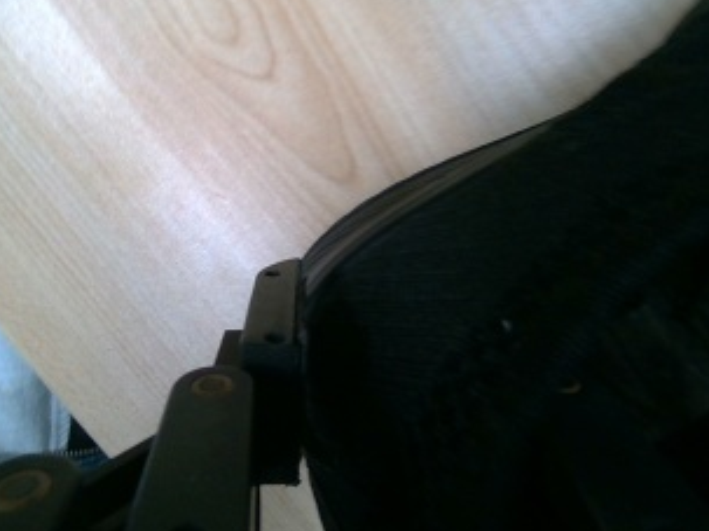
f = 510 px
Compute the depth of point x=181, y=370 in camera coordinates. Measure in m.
about 0.158 meters
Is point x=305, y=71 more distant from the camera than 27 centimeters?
no
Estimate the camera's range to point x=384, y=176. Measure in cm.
about 14.7 centimeters
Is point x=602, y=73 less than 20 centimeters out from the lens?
yes
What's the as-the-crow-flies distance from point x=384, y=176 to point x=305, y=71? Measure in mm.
about 37 millimeters
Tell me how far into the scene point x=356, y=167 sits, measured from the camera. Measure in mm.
about 146 millimeters
